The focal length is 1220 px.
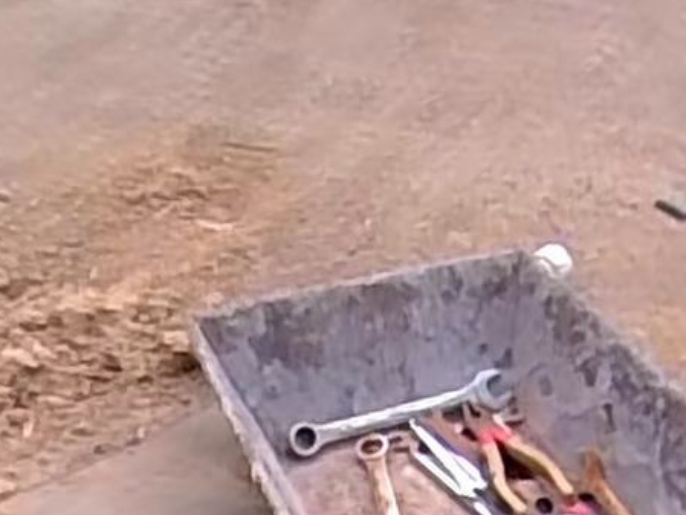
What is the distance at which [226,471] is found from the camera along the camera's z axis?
97.3 cm

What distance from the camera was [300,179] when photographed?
1370mm

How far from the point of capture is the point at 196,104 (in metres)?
1.51

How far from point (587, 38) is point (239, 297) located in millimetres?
694

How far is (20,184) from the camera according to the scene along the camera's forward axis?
1.38 meters

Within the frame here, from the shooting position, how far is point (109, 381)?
1080 millimetres

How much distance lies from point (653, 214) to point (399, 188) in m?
0.27

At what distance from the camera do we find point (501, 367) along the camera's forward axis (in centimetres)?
101.0

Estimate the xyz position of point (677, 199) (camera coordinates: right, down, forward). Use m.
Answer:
(0.356, -0.061, 1.300)

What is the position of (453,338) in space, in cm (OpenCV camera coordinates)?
(9.2, 6.8, 101.0)

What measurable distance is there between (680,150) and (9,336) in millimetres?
764

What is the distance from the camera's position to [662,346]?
109.4 cm

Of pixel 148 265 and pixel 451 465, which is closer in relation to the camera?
pixel 451 465

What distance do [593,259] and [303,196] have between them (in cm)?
32.9

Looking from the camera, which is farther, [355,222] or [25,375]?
[355,222]

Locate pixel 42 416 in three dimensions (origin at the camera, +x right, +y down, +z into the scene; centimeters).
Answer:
(-25.6, 13.6, 103.4)

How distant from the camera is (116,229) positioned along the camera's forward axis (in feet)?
4.29

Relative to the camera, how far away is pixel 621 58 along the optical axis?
1.60 metres

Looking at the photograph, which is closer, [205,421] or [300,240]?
[205,421]

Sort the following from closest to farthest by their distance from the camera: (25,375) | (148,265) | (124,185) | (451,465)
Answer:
1. (451,465)
2. (25,375)
3. (148,265)
4. (124,185)

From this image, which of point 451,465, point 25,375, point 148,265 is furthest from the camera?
point 148,265

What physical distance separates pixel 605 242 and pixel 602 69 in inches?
16.97

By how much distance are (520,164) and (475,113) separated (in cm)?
14.6
